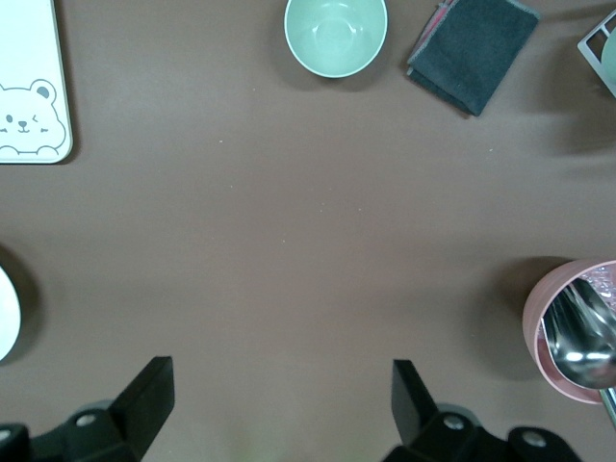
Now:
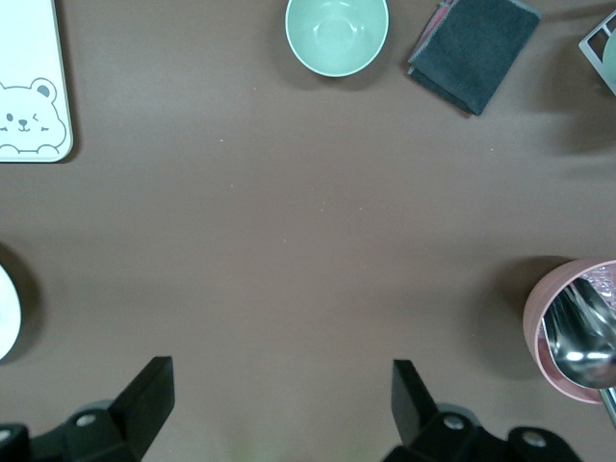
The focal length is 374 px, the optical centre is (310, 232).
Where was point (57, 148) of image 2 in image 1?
[56, 149]
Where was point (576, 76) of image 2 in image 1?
[575, 77]
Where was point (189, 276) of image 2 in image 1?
[188, 277]
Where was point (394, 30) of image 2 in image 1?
[393, 31]
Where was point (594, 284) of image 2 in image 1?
[593, 284]
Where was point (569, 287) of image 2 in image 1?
[568, 287]
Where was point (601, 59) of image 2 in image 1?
[599, 59]
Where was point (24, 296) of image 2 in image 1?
[23, 298]
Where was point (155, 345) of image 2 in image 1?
[155, 345]
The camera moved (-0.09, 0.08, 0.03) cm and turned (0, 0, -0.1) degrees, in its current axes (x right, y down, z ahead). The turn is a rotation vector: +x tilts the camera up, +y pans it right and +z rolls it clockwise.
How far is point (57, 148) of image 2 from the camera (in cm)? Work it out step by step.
Same point in image 1: (56, 149)
Lens distortion: small
Corrected for the turn = (56, 149) rotated by (0, 0, 0.1) degrees = (56, 149)
Parallax in x = 56 - 57 = -1 px, too small to triangulate
Depth by eye ≈ 52.3 cm
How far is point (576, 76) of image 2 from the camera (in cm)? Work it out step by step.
Same point in image 1: (575, 77)
Lens distortion: small
Corrected for the turn = (575, 77) rotated by (0, 0, 0.1) degrees = (575, 77)
Parallax in x = 575 - 576 = -1 px, too small to triangulate
Depth by eye ≈ 49.0 cm
